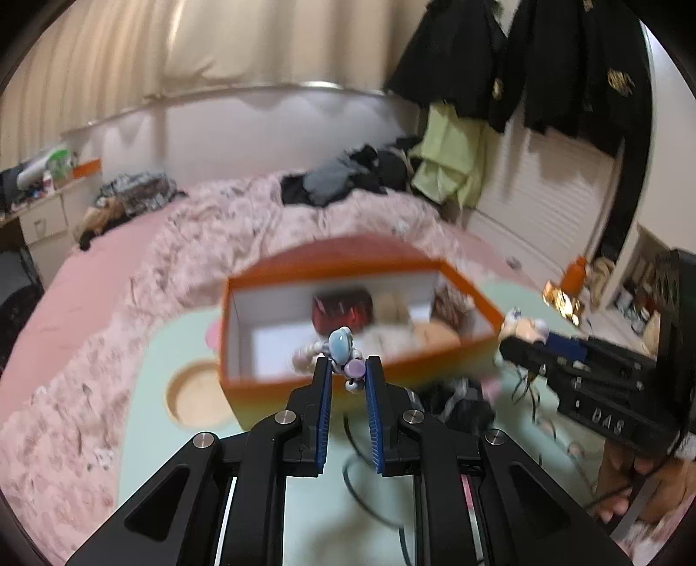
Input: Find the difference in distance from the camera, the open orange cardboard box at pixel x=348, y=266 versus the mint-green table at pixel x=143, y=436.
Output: 11.4 cm
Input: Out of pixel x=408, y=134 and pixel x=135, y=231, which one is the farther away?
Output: Pixel x=408, y=134
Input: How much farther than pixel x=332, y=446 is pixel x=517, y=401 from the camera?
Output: 3.6 cm
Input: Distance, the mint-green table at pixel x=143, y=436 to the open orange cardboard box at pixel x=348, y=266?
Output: 25.7 cm
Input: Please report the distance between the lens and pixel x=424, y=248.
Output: 78.7 cm
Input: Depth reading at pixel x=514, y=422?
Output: 19.6 cm
